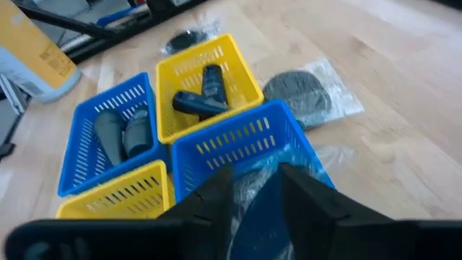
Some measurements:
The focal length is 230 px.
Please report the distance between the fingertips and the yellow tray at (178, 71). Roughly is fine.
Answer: approx. 26 centimetres
